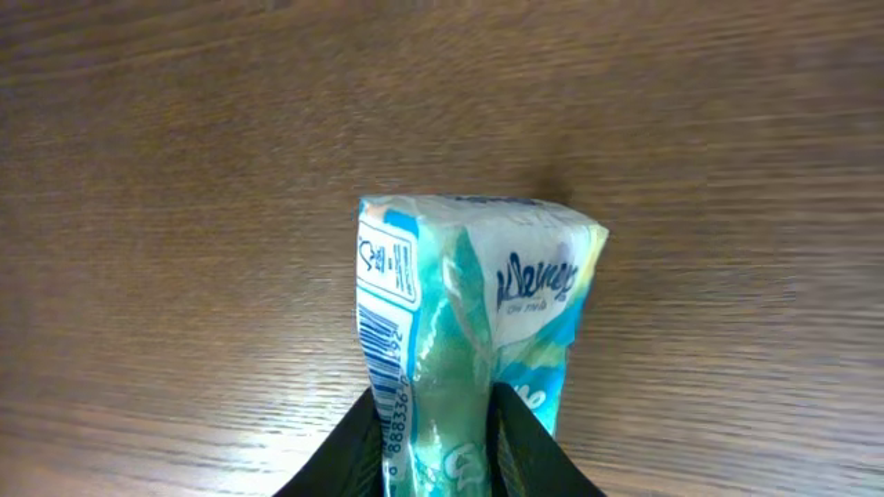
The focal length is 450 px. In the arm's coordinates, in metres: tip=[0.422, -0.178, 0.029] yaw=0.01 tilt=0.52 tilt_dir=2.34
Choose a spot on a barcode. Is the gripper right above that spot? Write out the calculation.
Barcode: at (380, 362)
Where the gripper would land: (438, 408)
Error right in the picture ~ -0.004 m
Error up in the picture ~ 0.016 m
Picture right, in the arm's axes = (cos(yaw), sin(yaw)) = (cos(0.01), sin(0.01)) = (1.000, 0.010)
Picture up, in the arm's axes = (-sin(yaw), cos(yaw)) = (-0.010, 1.000)
Move = error right * picture right + error up * picture up = -0.004 * (1.000, 0.010) + 0.016 * (-0.010, 1.000) = (-0.004, 0.016) m
Target = tip + move = (0.422, -0.178) + (-0.004, 0.016) = (0.418, -0.162) m
Length of the move = sqrt((-0.004)**2 + 0.016**2) = 0.016 m
Lined up (within 0.02 m)? 0.016 < 0.02, so yes
